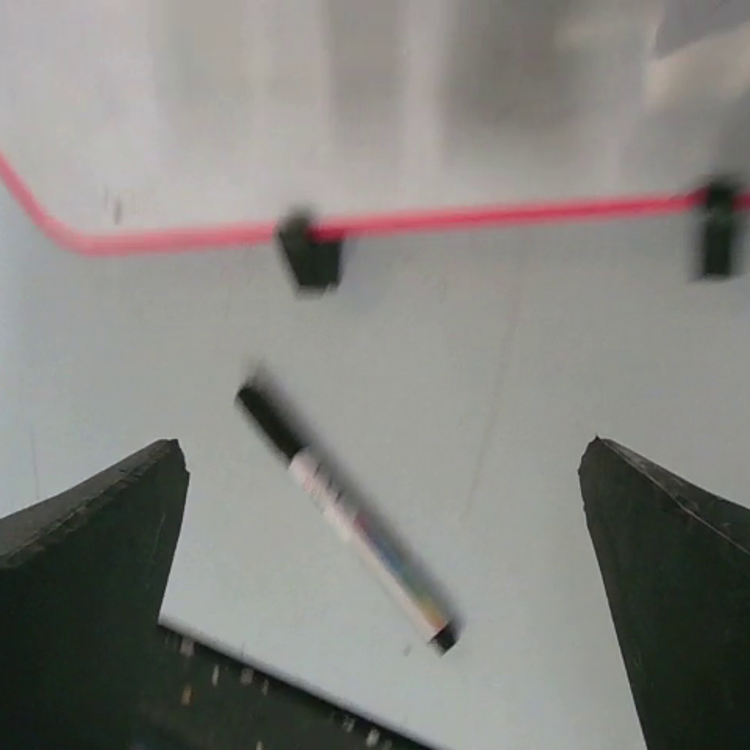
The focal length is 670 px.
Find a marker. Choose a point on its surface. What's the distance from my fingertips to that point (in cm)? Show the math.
Where the fingertips would meet: pixel (385, 454), depth ~ 14.9 cm
Marker: pixel (397, 571), depth ~ 28.0 cm
Ahead = object depth - fingertip depth = 28.0 - 14.9 = 13.1 cm
Right of the fingertips ~ 0.5 cm
Down from the fingertips ~ 6.4 cm
Straight-line distance = sqrt(ahead**2 + right**2 + down**2) = sqrt(13.1**2 + 0.5**2 + 6.4**2) = 14.6 cm
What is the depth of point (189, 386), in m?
0.332
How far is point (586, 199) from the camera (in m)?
0.225
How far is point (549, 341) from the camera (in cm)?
25.6
